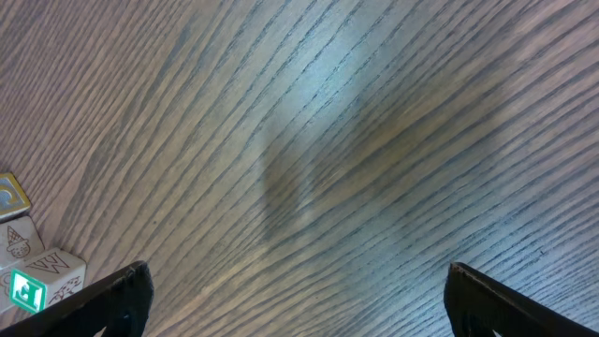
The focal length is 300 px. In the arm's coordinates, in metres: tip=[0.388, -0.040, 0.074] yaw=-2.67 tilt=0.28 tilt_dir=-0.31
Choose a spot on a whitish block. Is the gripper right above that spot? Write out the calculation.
Whitish block: pixel (21, 246)
Spot straight below the gripper: (327, 195)
Offset right in the picture ≈ -0.227 m
Offset up in the picture ≈ -0.055 m
Picture right, in the arm's axes = (cos(yaw), sin(yaw)) = (cos(-2.67), sin(-2.67)) = (-0.891, -0.454)
Picture up, in the arm's axes = (-sin(yaw), cos(yaw)) = (0.454, -0.891)
Move = offset right · picture right + offset up · picture up = -0.227 · (-0.891, -0.454) + (-0.055) · (0.454, -0.891) = (0.177, 0.152) m
Target = tip + move = (0.388, -0.040) + (0.177, 0.152) = (0.565, 0.112) m
Length of the move = √(0.177² + 0.152²) = 0.233 m
Lined up (within 0.02 m)? 0.233 ≥ 0.02, so no
